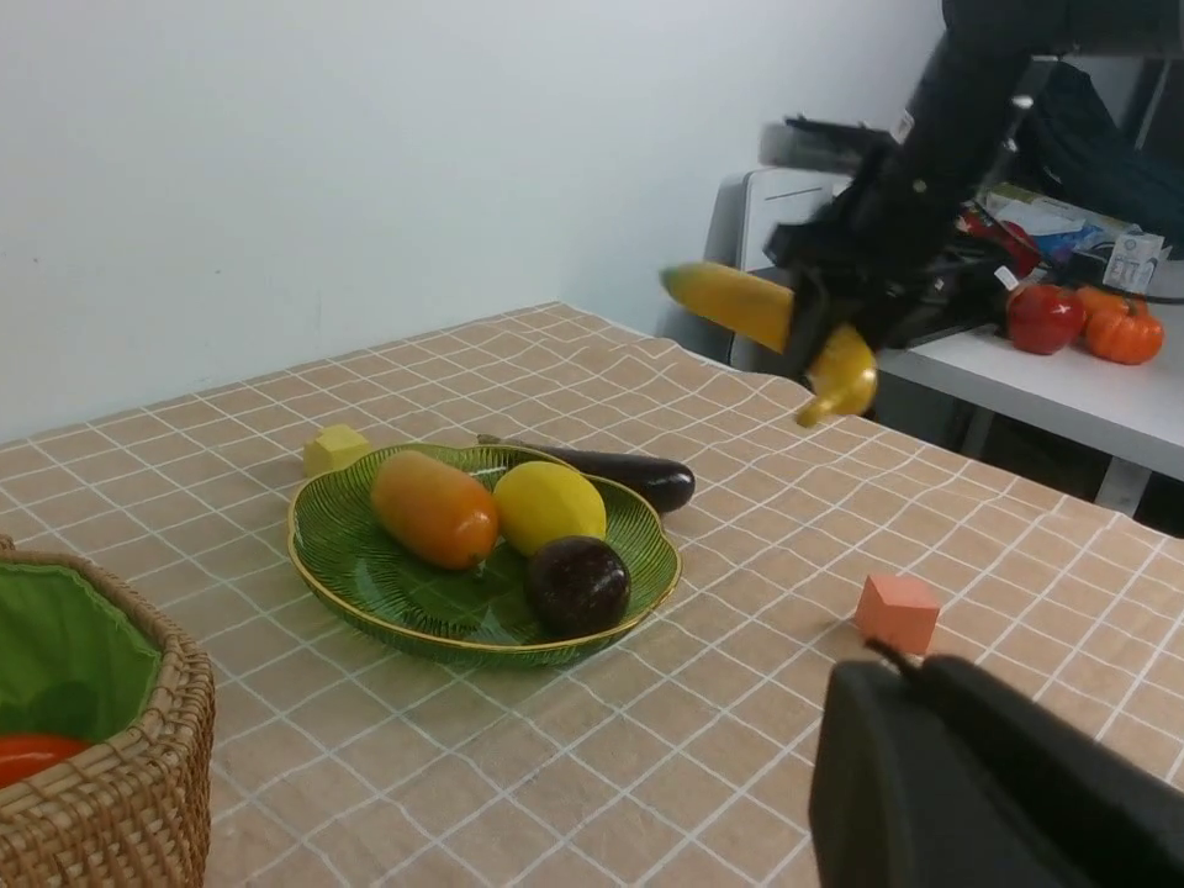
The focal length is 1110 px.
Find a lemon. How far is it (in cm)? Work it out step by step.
Location: (545, 497)
Endpoints: (500, 516), (597, 493)
Size in the image = sqrt((597 - 500)^2 + (516 - 493)^2) = 100 px
Real size ≈ 6.4 cm
Distance = focal length * real size / size in the image = 1110 * 6.4 / 100 = 71.0 cm
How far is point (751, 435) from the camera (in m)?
1.012
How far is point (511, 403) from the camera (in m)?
1.020
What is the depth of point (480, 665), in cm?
63.2
